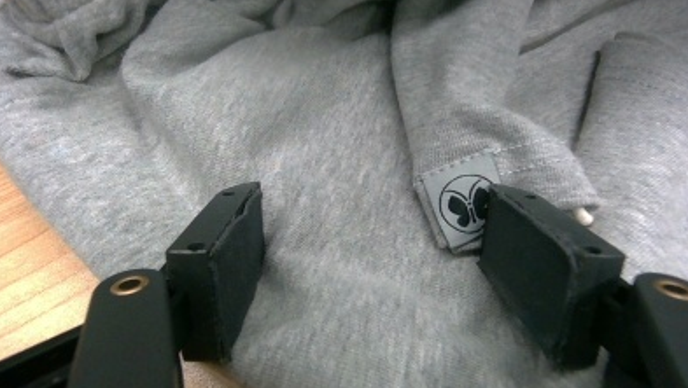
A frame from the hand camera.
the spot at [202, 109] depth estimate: 10.1 centimeters
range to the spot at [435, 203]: 9.4 centimeters
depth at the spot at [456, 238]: 9.2 centimeters
